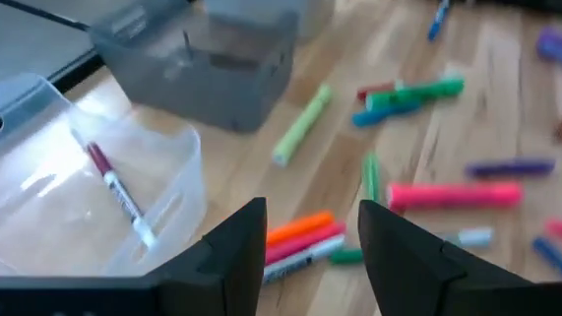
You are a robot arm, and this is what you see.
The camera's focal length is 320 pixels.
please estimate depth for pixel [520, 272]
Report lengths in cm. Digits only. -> 24.2
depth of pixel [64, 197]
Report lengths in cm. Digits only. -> 29.2
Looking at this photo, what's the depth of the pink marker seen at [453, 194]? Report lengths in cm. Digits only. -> 27.3
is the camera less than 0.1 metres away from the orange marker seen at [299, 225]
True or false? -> false
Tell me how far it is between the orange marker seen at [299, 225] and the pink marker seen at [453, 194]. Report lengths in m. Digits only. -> 0.137
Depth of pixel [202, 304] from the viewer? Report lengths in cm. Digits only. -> 4.5
